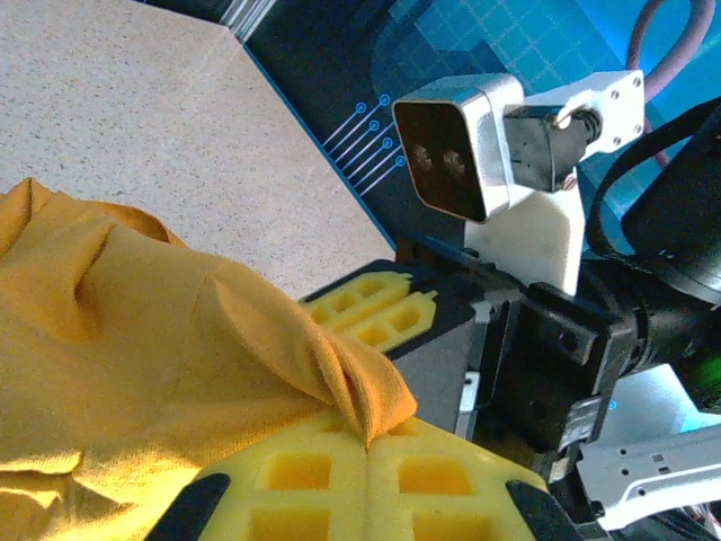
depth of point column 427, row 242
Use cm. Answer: about 17.8 centimeters
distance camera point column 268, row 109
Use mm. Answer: about 684 millimeters
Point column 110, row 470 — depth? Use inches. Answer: about 4.9 inches
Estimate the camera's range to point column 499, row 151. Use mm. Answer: about 130 millimeters
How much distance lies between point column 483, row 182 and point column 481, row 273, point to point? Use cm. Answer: about 3.4 centimeters
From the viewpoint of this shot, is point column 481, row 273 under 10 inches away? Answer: yes
